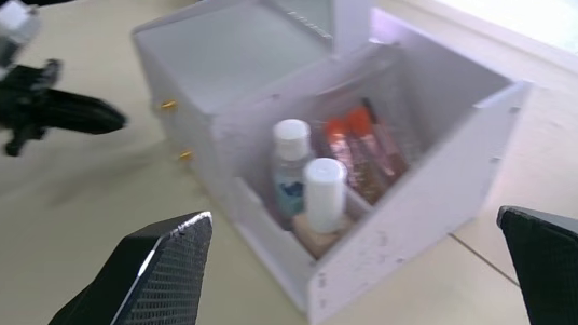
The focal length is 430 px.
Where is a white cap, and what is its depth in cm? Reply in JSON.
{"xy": [324, 173], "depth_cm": 27.2}
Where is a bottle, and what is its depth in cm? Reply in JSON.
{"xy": [290, 134], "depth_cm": 30.9}
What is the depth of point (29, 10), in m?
0.381
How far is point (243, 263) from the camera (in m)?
0.351
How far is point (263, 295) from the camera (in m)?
0.333
